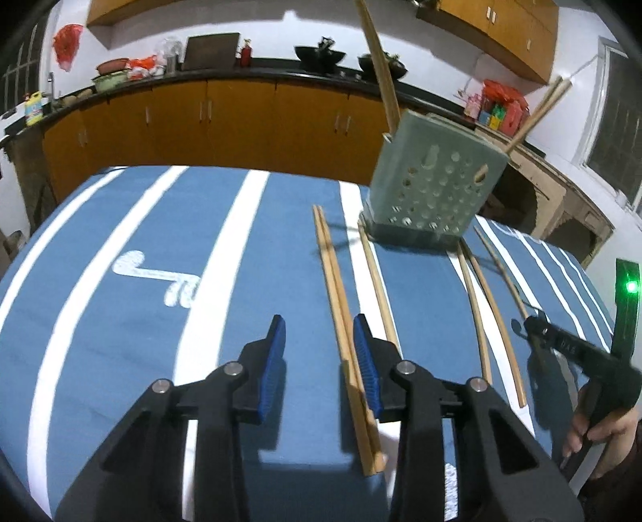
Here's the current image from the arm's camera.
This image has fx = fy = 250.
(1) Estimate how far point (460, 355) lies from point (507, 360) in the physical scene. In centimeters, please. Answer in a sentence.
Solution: Taking depth into account, point (507, 360) and point (460, 355) are 6.7 cm apart.
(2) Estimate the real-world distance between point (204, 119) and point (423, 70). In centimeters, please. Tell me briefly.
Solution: Between point (204, 119) and point (423, 70), the distance is 159.7 cm.
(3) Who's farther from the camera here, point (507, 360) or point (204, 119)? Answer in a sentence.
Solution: When point (507, 360) and point (204, 119) are compared by camera distance, the farther is point (204, 119).
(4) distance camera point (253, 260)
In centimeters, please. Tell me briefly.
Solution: By my estimate, point (253, 260) is 21.6 cm from the camera.
